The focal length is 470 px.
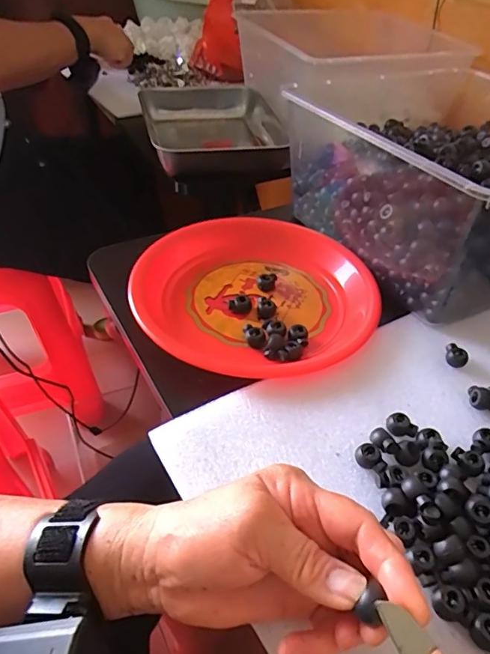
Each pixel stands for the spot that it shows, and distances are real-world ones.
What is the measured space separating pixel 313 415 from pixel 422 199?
23.0 cm

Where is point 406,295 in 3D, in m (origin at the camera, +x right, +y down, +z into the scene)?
(0.157, -0.030, 0.454)

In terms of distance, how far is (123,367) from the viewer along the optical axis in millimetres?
1431

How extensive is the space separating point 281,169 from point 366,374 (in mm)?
391

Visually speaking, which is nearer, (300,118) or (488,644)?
(488,644)

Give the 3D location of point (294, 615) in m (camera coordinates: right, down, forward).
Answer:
(0.026, 0.150, 0.242)

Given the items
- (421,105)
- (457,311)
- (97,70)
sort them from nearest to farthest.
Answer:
(457,311), (421,105), (97,70)

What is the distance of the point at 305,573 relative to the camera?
0.22 m

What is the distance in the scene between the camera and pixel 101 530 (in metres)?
0.26

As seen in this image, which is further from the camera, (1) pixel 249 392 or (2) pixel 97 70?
(2) pixel 97 70

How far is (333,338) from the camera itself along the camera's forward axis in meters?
0.42

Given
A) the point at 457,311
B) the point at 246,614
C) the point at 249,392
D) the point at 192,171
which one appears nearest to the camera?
the point at 246,614

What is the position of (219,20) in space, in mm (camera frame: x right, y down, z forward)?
(-43, -536, 845)

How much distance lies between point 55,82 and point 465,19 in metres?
0.69

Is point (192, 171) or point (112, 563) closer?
point (112, 563)

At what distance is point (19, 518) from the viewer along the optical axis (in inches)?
10.95

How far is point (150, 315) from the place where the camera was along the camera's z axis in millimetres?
424

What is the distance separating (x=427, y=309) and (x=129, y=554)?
1.073 feet

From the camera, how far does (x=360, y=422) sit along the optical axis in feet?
1.17

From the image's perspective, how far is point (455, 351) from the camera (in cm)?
40.2

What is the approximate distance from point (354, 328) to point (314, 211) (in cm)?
18.8

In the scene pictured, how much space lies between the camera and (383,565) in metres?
0.21

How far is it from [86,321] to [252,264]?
1094 millimetres
